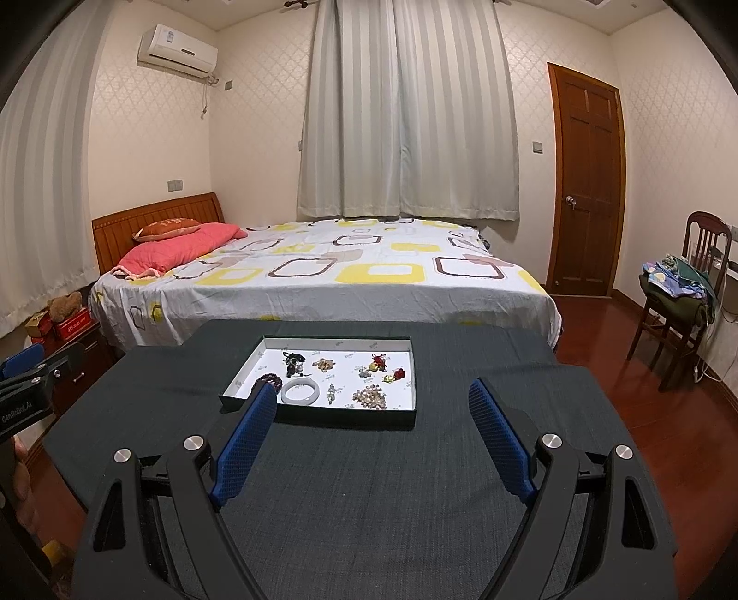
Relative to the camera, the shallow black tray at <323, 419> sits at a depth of 1.3 feet.
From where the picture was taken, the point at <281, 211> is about 7.1 feet away.
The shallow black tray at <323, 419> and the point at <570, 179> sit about 7.9 feet from each other.
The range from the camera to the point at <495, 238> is 6.6 feet.
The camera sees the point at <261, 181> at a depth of 6.8 feet.
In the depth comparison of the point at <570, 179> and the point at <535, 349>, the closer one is the point at <535, 349>.
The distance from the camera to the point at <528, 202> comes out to 6.1 feet.
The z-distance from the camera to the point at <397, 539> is 0.8 feet.
